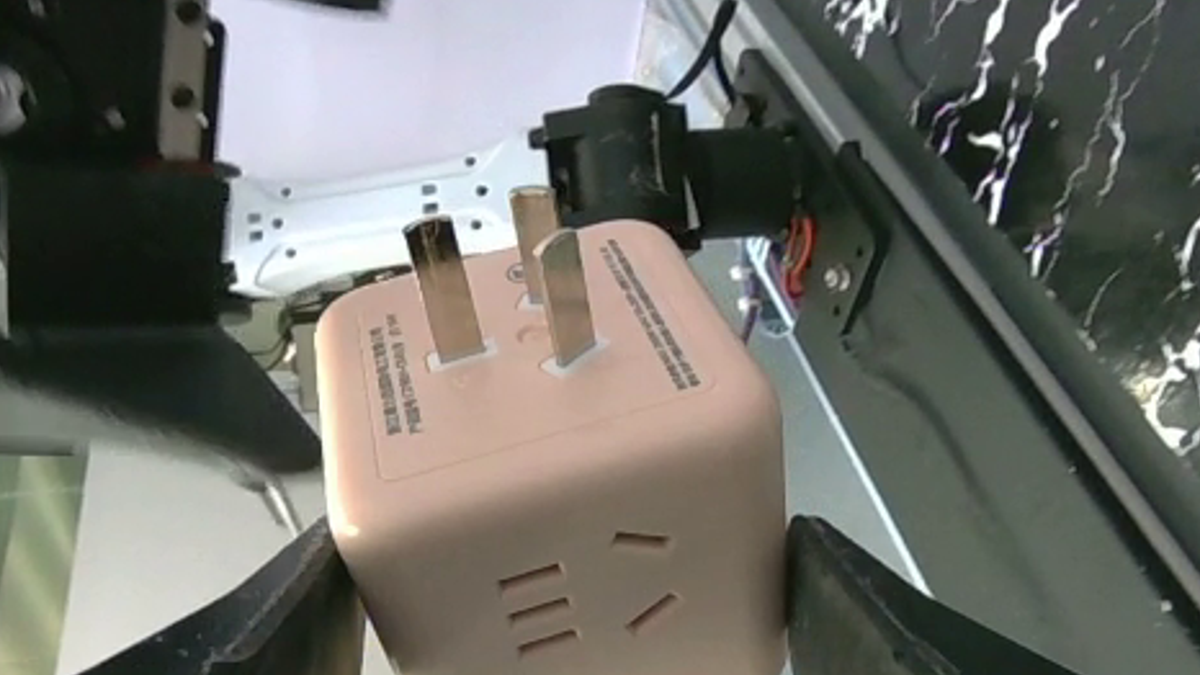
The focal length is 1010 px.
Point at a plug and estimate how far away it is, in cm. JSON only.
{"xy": [552, 449], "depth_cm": 11.9}
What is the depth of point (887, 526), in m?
0.526
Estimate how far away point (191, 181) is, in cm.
23.9
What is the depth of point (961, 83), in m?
0.439
